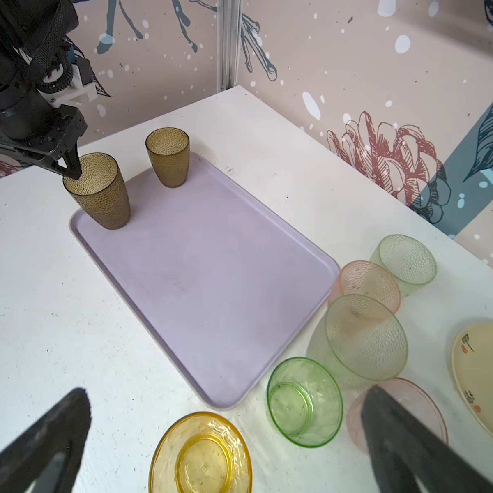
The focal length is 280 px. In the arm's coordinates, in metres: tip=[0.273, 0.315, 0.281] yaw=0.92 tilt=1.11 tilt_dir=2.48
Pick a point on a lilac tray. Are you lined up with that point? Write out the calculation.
Lilac tray: pixel (201, 290)
Spot straight below the gripper: (217, 443)
Gap right in the image ≈ -0.027 m
Gap up in the image ≈ 0.176 m
Image right, in the arm's axes = (cos(yaw), sin(yaw)) = (cos(0.92), sin(0.92)) = (0.606, 0.796)
Image up, in the arm's axes = (-sin(yaw), cos(yaw)) = (-0.796, 0.606)
Move = gap right × image right + gap up × image up = -0.027 × (0.606, 0.796) + 0.176 × (-0.796, 0.606) = (-0.156, 0.085) m
Target = tip + move = (0.273, 0.315) + (-0.156, 0.085) = (0.117, 0.400) m
Distance to move = √((-0.156)² + 0.085²) = 0.178 m
Lined up (within 0.02 m)? 0.178 ≥ 0.02, so no
